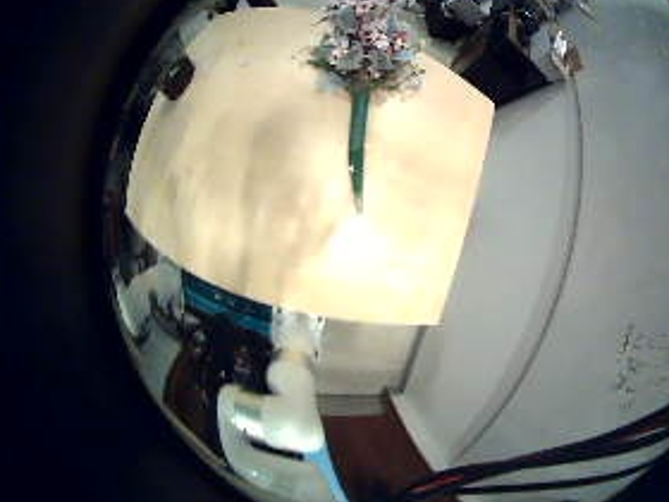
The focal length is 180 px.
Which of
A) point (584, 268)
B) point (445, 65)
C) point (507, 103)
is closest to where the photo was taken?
point (584, 268)

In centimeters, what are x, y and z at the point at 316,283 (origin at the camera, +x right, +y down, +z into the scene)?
(-4.2, 7.1, 42.7)

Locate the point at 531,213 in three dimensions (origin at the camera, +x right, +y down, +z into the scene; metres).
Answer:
(0.833, -0.139, 0.438)

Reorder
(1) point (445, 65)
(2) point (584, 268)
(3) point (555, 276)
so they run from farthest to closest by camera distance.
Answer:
(1) point (445, 65) > (3) point (555, 276) > (2) point (584, 268)

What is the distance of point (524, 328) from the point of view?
433mm

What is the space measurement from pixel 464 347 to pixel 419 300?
2.324 ft

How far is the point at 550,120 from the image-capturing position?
0.856 feet

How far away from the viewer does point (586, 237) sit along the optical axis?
18.4cm

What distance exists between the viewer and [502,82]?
0.43 m

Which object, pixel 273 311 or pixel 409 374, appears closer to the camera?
pixel 273 311

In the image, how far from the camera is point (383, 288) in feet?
1.41

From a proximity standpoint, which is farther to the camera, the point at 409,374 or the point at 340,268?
the point at 409,374

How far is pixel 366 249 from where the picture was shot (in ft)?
1.34

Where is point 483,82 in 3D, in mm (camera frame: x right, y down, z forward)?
(795, -1090, 533)

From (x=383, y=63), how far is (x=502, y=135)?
1070mm

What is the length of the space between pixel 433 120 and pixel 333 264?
43.0cm

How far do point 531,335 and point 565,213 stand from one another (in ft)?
1.79

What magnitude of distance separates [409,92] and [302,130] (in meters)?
0.28

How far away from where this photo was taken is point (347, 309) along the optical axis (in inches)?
17.45

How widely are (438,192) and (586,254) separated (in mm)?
619

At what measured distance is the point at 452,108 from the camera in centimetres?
31.2

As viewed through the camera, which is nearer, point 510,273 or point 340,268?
point 340,268

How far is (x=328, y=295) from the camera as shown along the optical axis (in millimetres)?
434
